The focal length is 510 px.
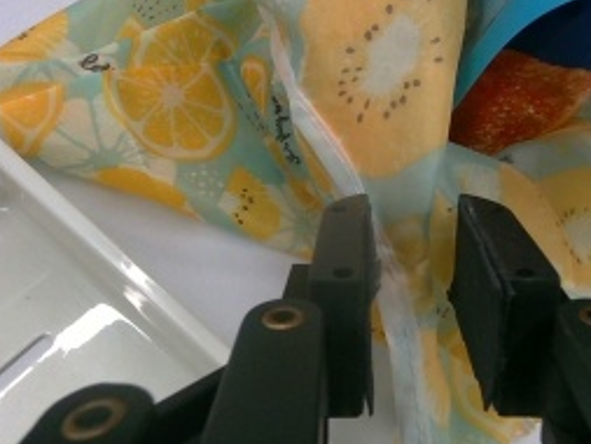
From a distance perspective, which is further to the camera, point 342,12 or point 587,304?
point 342,12

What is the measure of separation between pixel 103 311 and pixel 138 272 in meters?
0.036

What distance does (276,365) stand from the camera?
0.207ft

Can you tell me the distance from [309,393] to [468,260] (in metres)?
0.044

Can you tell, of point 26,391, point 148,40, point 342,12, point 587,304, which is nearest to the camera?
point 587,304

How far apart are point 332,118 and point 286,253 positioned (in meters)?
0.084

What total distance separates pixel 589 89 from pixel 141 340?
14.6cm

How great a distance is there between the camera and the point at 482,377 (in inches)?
3.18

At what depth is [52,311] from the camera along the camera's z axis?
0.532ft

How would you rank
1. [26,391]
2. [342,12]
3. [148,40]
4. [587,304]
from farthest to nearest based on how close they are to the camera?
[148,40] → [26,391] → [342,12] → [587,304]

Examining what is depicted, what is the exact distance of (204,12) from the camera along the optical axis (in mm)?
192

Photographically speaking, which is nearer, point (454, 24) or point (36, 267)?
point (454, 24)

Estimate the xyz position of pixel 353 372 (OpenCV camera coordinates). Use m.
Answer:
(0.009, 0.023, 0.077)

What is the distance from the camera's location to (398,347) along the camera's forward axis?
0.329ft

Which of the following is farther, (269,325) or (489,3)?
(489,3)

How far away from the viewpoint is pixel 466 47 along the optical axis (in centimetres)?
11.0

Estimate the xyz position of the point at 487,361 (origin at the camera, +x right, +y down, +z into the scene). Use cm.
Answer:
(3.1, 2.2, 7.9)

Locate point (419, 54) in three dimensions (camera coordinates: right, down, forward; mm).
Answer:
(24, -32, 95)

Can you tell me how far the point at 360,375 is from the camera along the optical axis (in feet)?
0.254

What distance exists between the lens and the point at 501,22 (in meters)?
0.095

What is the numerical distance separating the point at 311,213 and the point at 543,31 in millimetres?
106

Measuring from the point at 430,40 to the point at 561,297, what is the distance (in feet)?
0.179

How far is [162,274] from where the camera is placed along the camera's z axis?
6.85 inches
